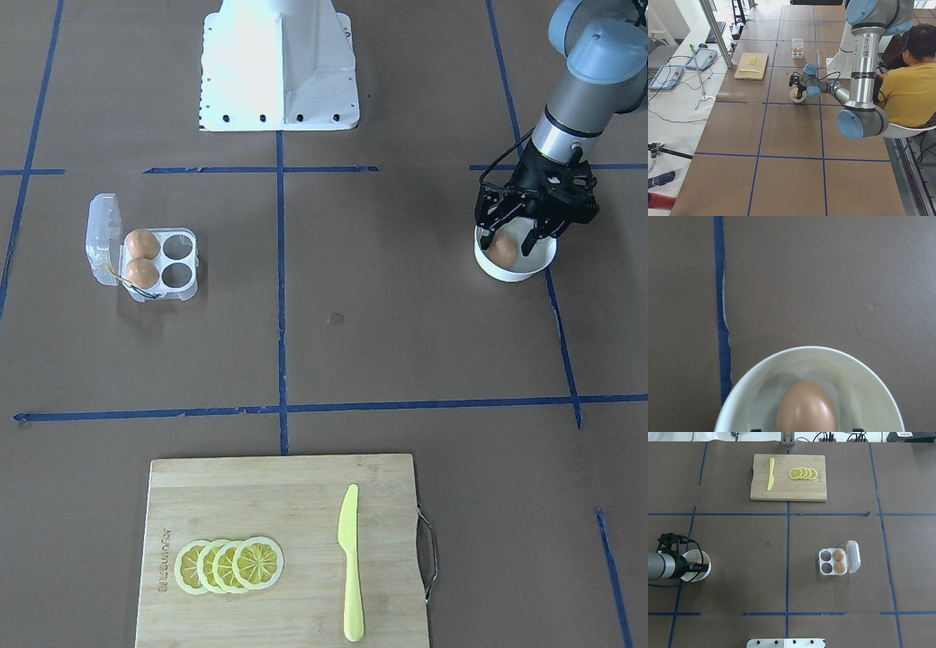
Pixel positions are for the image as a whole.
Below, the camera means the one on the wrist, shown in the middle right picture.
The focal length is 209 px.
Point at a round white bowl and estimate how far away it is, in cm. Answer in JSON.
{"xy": [782, 359], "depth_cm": 16.1}
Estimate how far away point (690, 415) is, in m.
0.171
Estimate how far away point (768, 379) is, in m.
0.169
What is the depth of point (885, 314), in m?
0.205
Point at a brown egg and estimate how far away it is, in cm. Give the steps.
Position in the image: (806, 406)
Edges: (779, 406), (833, 406)
Size in the image = 833 - 779 = 54 px
Actual size ≈ 4.2 cm
Distance from the camera = focal length × actual size / size in the image = 209 × 4.2 / 54 = 16.3 cm
